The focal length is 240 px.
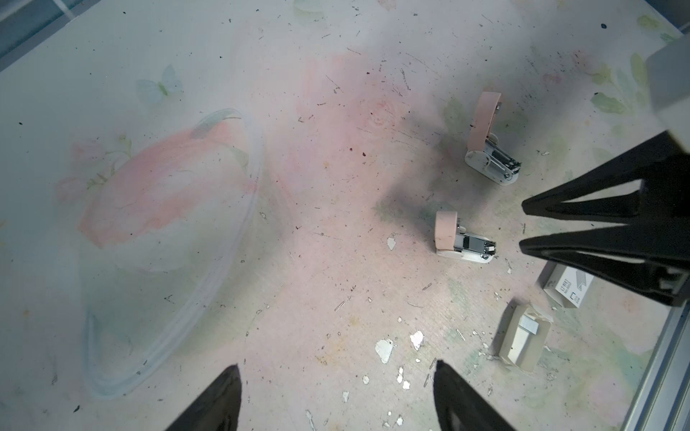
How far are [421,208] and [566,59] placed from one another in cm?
30.1

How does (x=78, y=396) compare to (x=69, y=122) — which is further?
(x=69, y=122)

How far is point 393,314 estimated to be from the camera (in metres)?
0.247

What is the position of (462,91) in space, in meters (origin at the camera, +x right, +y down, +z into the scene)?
(0.158, -0.167, 0.302)

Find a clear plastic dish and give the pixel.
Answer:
(168, 242)

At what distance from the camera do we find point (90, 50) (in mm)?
255

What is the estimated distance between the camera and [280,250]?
243 millimetres

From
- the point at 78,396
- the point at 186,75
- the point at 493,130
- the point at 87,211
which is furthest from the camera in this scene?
the point at 493,130

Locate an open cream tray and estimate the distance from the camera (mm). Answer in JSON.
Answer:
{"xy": [523, 347], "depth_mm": 252}

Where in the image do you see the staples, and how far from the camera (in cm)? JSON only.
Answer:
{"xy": [530, 326], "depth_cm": 25.5}

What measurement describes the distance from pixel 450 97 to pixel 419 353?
0.920 ft

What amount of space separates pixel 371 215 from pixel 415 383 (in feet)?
0.533

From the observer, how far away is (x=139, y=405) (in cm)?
20.8

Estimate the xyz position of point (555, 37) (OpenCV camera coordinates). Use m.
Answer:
(0.302, -0.254, 0.335)

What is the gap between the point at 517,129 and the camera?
0.996 ft

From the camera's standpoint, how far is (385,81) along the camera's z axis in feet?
0.953

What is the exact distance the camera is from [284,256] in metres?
0.243

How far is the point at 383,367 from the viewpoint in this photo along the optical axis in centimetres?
23.8

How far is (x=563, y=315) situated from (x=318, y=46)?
1.321ft

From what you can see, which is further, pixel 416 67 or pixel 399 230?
pixel 416 67
